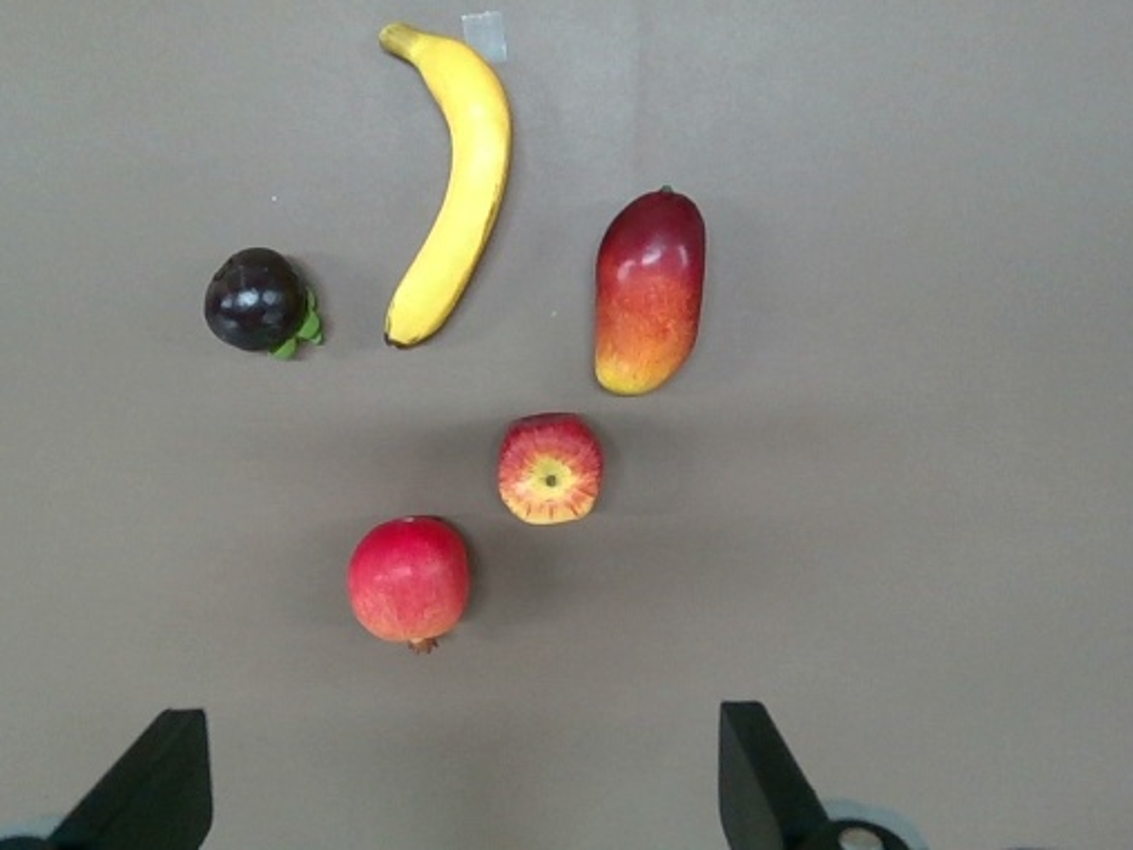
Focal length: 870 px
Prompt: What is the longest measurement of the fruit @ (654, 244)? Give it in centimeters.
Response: 11.6 cm.

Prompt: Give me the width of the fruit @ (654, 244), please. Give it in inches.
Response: 2.4 in.

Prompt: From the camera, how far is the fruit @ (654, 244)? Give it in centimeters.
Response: 48.5 cm.

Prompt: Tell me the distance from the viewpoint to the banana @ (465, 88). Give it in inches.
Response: 19.5 in.

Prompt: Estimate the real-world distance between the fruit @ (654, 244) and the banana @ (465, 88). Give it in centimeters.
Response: 14.1 cm.

